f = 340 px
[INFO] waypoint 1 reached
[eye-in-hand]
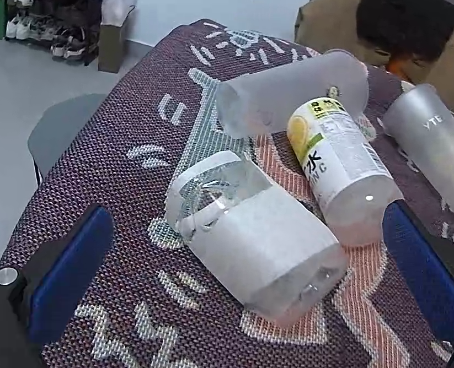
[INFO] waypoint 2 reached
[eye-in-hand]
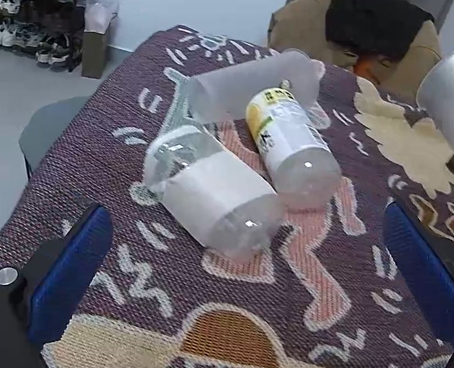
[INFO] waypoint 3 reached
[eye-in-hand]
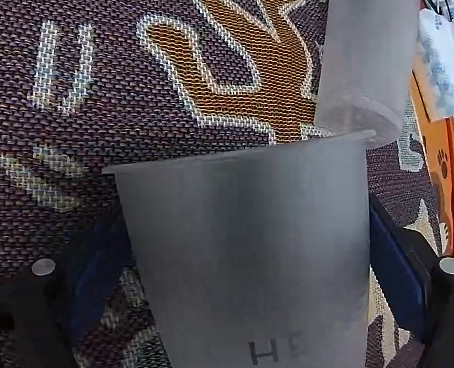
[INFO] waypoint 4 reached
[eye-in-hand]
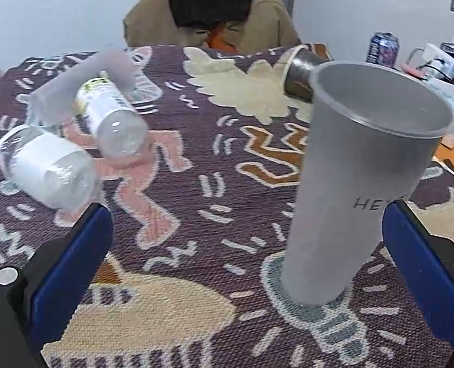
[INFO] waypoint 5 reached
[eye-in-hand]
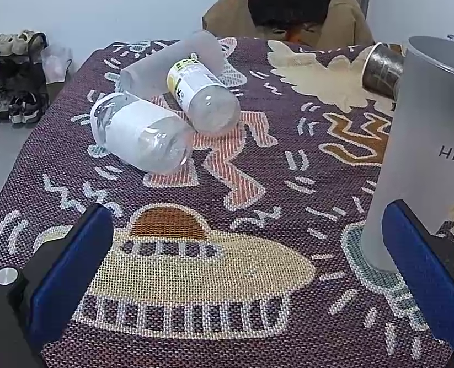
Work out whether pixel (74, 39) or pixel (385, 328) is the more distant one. Pixel (74, 39)
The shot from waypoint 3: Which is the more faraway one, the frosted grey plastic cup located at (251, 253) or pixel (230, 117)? Pixel (230, 117)
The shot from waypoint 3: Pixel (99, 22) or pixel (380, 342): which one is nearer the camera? Pixel (99, 22)
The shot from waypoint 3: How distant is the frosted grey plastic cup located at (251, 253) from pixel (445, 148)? About 44.0 cm
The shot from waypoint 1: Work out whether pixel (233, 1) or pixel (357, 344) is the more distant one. Pixel (233, 1)
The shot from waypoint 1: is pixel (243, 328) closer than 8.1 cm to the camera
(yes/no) No
